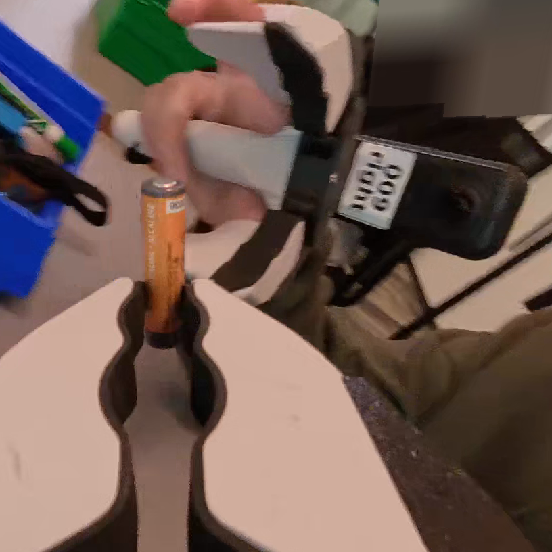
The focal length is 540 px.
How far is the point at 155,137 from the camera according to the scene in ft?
0.91

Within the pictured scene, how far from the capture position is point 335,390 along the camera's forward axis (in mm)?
94

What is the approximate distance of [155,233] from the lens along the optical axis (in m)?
0.12

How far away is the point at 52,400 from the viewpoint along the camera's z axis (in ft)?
0.27

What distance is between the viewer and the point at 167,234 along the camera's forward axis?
12.5 centimetres

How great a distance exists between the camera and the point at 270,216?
247mm

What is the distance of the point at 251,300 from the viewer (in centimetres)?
20.2
